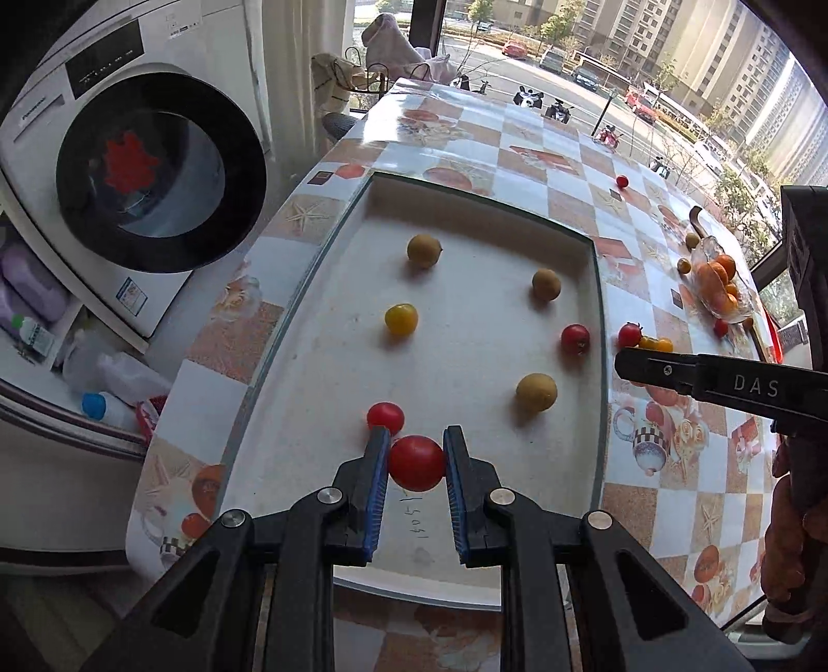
The distance from the white tray located at (x=331, y=362) to the yellow cherry tomato located at (x=401, y=318) is 54mm.
Looking through the camera, the small red cherry tomato located at (x=383, y=414) is about 178mm away.
Width-wise, the yellow cherry tomato located at (x=401, y=318) comes in at 22mm.
The yellow cherry tomato located at (x=401, y=318) sits 205mm from the camera.
The depth of the white tray is 207mm.
